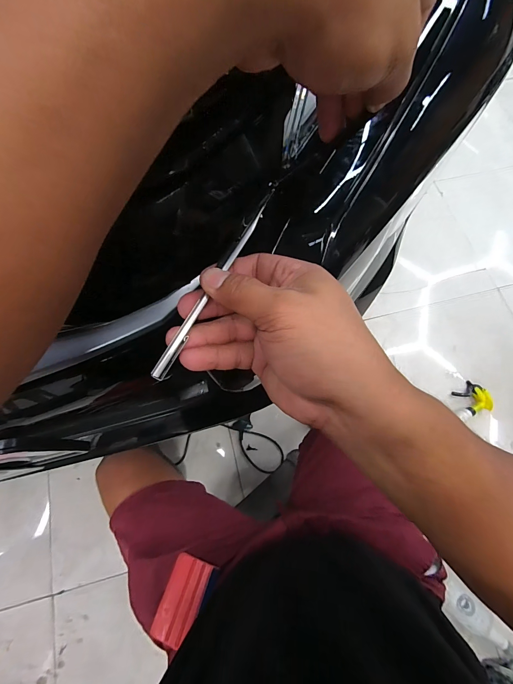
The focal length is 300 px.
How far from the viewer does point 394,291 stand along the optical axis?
3.962 ft

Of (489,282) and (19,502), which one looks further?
(489,282)

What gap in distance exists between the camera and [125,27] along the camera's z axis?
0.249 feet

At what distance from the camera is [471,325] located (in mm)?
1181

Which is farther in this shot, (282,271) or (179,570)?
(179,570)

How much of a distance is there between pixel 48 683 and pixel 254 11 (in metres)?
1.422

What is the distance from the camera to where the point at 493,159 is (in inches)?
64.59

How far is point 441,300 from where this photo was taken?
47.31 inches

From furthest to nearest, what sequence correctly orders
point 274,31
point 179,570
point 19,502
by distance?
point 19,502 → point 179,570 → point 274,31

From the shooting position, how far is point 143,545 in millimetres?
465

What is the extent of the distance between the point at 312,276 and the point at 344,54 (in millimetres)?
90

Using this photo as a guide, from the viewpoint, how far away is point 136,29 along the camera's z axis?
77mm

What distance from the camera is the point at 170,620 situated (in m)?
0.430

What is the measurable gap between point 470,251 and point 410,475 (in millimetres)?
1508

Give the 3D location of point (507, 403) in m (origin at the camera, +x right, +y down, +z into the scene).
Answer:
(0.921, 0.226, 1.113)

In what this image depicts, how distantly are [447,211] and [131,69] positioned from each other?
163.3 centimetres

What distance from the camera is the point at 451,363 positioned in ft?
3.823

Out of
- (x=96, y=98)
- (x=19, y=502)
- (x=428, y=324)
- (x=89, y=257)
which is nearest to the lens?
(x=96, y=98)

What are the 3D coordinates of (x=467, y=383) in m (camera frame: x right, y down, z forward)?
(0.758, 0.149, 1.092)

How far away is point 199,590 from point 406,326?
109.8cm

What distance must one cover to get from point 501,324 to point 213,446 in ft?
3.874

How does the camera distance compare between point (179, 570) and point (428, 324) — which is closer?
point (179, 570)

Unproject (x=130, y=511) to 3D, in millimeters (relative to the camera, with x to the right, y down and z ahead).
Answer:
(-206, 278, 499)
